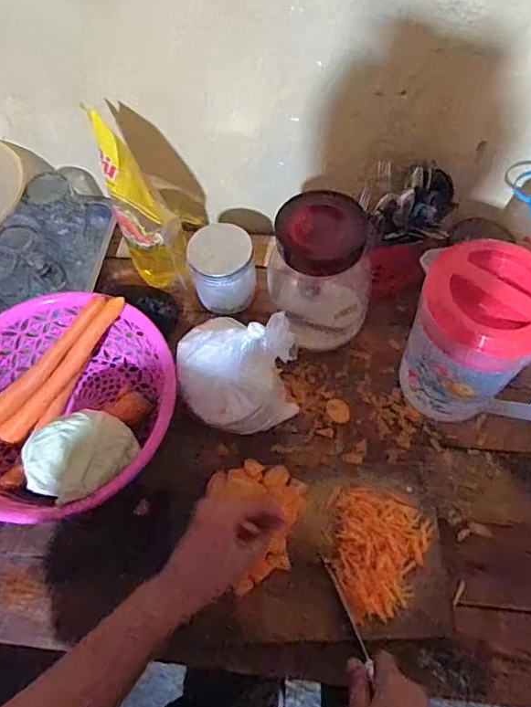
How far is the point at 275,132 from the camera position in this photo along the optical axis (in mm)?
675

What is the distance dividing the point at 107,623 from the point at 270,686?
0.672ft

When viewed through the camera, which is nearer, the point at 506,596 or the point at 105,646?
the point at 105,646

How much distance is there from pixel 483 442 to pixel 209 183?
1.727 feet

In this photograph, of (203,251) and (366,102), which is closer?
(366,102)

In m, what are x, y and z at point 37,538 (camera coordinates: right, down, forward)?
(-0.262, 0.211, 0.625)

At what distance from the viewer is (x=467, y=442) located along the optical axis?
65.7 centimetres

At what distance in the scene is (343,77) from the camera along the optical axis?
59.1 centimetres

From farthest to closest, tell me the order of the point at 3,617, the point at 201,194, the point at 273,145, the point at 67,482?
the point at 201,194
the point at 273,145
the point at 3,617
the point at 67,482

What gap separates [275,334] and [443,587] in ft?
1.09

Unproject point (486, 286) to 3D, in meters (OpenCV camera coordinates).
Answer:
(0.210, -0.065, 0.486)

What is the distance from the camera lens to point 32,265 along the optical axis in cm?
70.9

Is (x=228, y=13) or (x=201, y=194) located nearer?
(x=228, y=13)

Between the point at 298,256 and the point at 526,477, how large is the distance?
384 millimetres

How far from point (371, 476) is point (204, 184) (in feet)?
1.59

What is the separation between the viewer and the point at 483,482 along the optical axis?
0.64 m

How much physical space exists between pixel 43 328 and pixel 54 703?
408 millimetres

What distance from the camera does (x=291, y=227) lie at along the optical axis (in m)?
0.58

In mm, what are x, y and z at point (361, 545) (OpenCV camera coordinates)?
(104, 204, 574)

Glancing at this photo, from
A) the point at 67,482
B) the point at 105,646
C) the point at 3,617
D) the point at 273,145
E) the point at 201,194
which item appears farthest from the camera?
the point at 201,194

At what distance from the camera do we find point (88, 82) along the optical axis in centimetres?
66.8

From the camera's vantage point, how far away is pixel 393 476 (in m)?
0.64

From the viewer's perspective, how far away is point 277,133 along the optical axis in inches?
26.59
